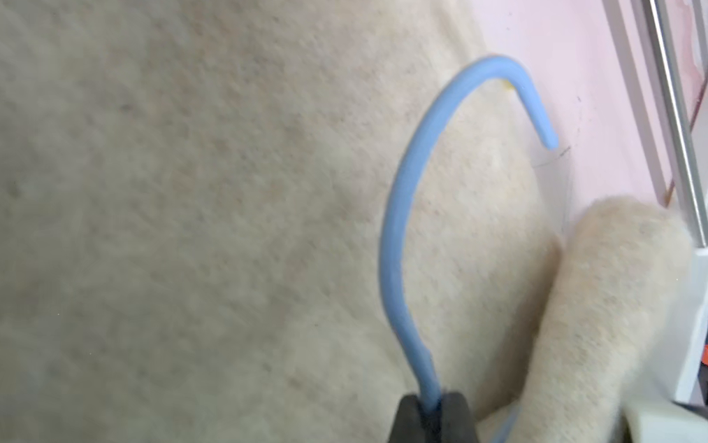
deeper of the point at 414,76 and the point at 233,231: the point at 414,76
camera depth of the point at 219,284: 10.0 centimetres
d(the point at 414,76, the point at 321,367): 7.2 centimetres
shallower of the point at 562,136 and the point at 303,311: the point at 303,311
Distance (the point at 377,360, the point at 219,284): 5.0 centimetres
